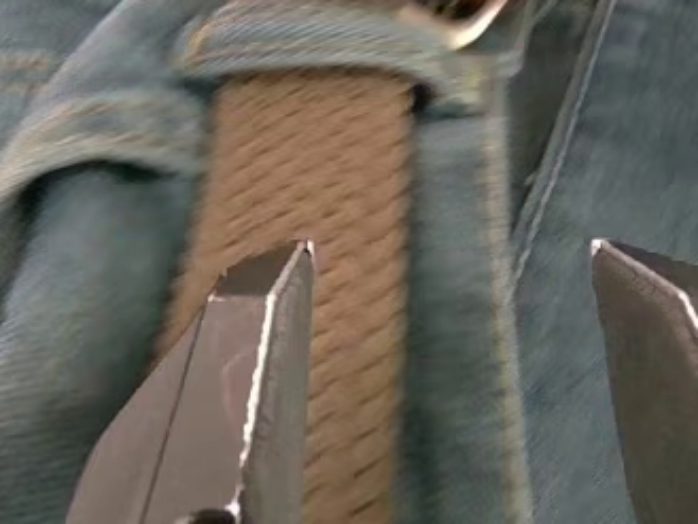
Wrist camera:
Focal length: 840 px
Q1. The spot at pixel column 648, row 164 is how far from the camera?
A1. 16.6 cm

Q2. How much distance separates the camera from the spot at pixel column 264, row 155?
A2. 12.7 cm

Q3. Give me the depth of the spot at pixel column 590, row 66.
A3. 17.5 cm

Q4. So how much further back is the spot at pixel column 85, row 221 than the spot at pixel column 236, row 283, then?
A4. 3.8 cm

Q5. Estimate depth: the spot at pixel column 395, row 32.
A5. 13.6 cm

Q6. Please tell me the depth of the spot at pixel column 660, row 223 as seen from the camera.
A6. 16.1 cm

